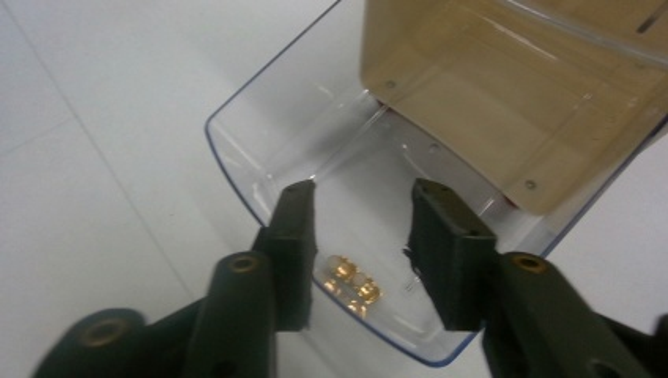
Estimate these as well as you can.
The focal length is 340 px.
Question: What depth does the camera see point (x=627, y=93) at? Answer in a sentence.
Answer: I'd estimate 6.6 in.

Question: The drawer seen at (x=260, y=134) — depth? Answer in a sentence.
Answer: I'd say 8.1 in.

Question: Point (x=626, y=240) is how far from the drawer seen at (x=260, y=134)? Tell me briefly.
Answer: roughly 8.0 in

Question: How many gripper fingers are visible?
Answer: Two

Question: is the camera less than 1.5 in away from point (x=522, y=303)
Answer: No.

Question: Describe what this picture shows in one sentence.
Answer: Two dark gripper fingers are held above a clear plastic container on a pale surface, with a few small shiny gold pieces in one corner and a tan panel at the other end.

